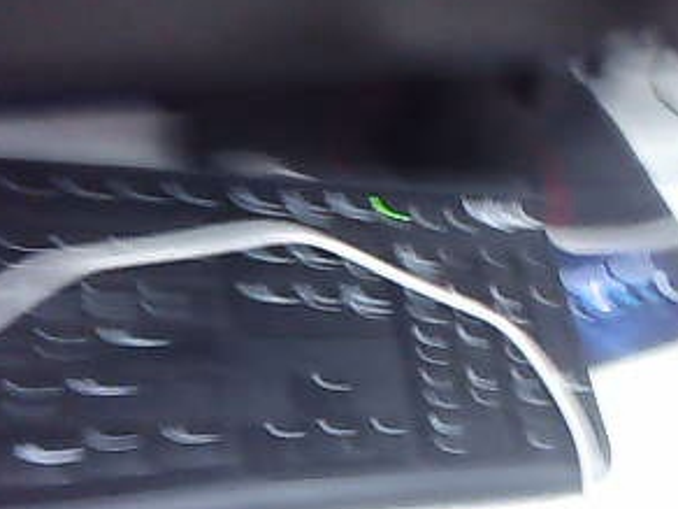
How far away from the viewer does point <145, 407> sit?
36.7 cm.

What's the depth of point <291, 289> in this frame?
40.8 cm.

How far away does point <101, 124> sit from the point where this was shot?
48.8 cm.

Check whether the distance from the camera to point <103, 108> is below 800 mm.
Yes.

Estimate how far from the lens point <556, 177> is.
54.8 cm.

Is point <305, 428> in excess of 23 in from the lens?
No.

